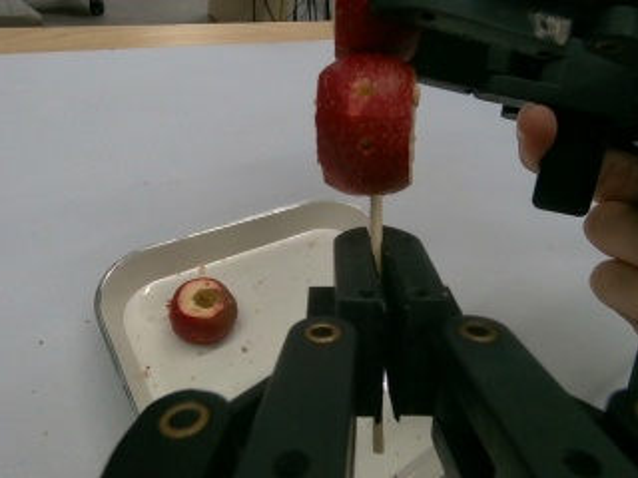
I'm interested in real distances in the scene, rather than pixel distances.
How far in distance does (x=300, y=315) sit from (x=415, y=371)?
14.1 centimetres

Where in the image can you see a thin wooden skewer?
[377,214]

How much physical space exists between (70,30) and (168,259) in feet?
1.070

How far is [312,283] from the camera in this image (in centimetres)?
23.0

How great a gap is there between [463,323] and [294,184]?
0.229 m

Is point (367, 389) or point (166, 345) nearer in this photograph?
point (367, 389)

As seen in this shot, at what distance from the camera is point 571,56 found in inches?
5.10

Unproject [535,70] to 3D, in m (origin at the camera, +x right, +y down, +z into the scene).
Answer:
(0.067, -0.052, 0.132)

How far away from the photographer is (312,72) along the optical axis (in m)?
0.411

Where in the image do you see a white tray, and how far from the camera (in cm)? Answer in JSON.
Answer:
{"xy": [154, 263], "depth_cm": 20.9}

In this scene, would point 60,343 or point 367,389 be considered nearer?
point 367,389

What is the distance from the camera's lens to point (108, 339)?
0.173 metres

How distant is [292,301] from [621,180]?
0.147 meters

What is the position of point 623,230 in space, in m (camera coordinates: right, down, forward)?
(0.088, -0.003, 0.122)

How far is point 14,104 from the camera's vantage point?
0.290m

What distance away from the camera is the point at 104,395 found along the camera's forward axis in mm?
174

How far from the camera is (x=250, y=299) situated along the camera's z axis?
0.215 meters

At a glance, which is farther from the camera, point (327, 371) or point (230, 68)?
point (230, 68)

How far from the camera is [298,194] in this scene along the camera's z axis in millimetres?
283
